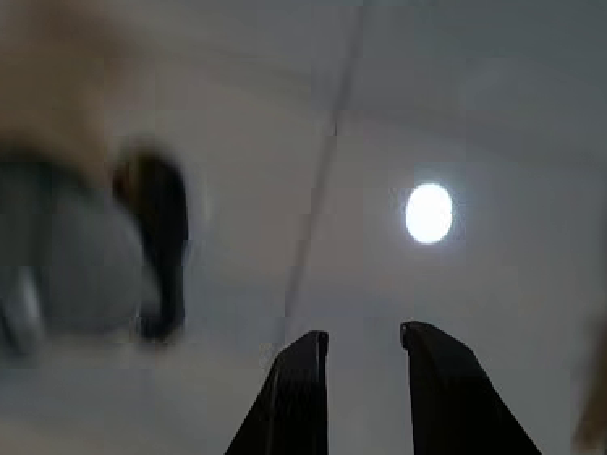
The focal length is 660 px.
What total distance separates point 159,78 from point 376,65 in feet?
0.646

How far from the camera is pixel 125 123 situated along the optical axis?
0.598 metres

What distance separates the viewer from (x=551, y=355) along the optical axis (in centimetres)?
62.7

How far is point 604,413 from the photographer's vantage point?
25.07 inches

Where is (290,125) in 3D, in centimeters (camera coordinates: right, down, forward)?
(-1.2, -9.4, 59.8)

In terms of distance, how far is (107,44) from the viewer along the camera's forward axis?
58.7 centimetres

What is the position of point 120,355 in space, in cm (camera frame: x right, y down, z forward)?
(-17.5, 12.2, 62.8)

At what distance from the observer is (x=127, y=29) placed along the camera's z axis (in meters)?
0.587

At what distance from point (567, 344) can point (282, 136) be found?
1.108 feet

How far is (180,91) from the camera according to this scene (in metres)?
0.594

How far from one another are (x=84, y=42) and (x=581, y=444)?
60.9cm

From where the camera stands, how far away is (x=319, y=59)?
592mm

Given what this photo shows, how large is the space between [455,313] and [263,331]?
184 mm

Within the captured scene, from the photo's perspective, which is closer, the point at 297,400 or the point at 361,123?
the point at 297,400

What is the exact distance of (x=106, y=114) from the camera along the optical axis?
0.597 meters

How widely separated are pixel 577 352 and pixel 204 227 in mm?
377

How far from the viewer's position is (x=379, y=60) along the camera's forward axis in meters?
0.593

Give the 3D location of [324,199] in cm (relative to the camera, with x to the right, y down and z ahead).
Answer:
(2.0, -2.6, 60.6)

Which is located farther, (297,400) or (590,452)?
(590,452)
